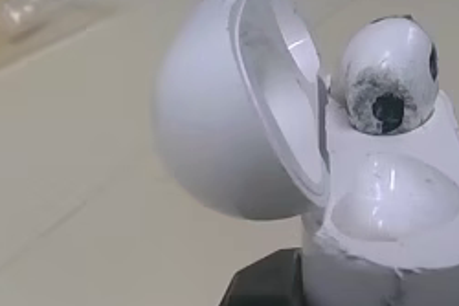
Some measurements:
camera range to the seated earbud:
8 centimetres
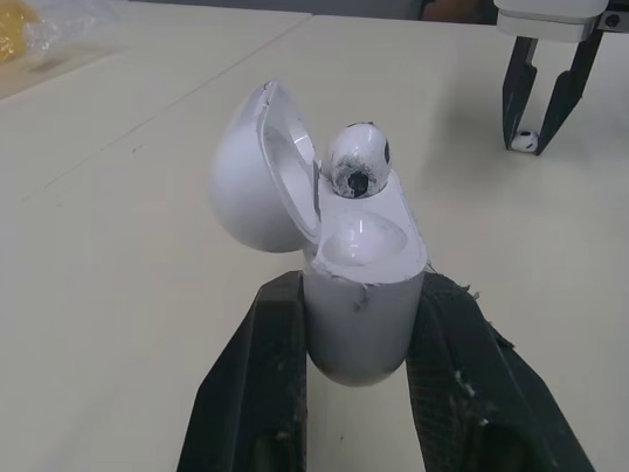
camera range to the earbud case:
7 centimetres
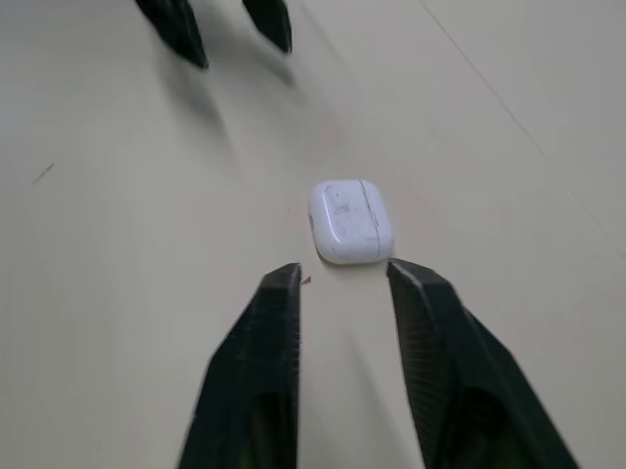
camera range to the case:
20 centimetres
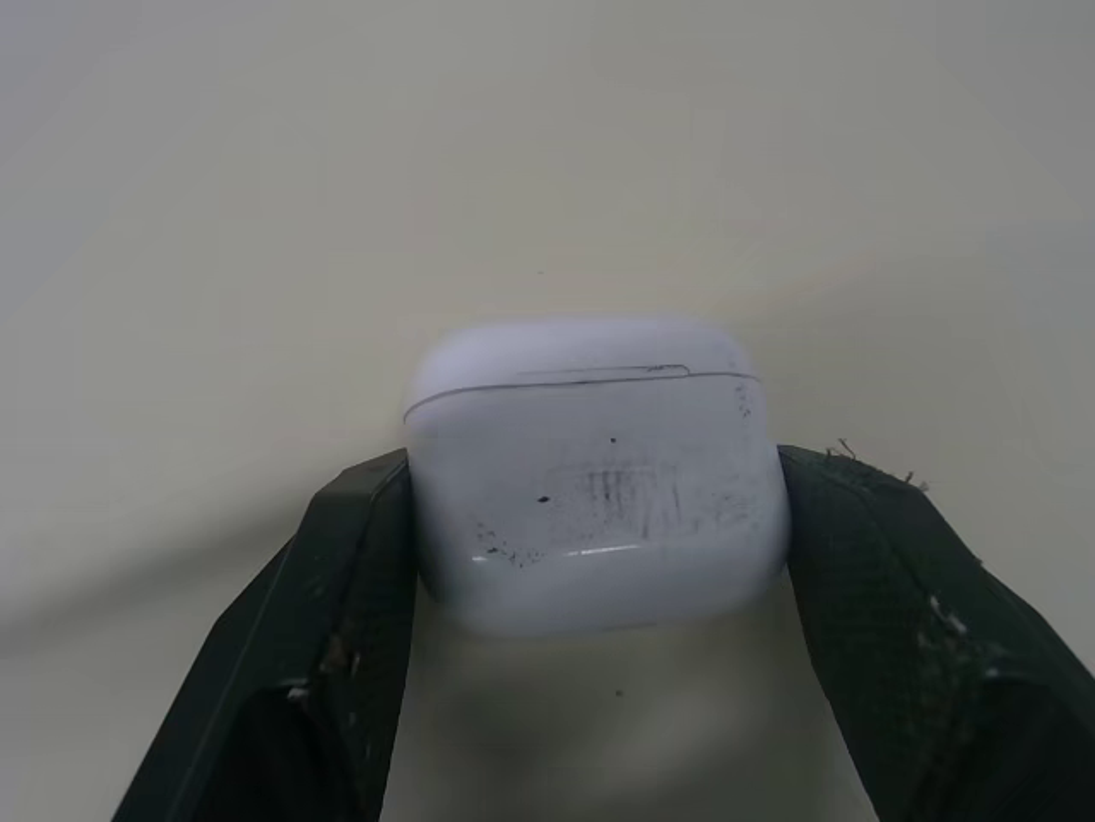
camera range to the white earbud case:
8 centimetres
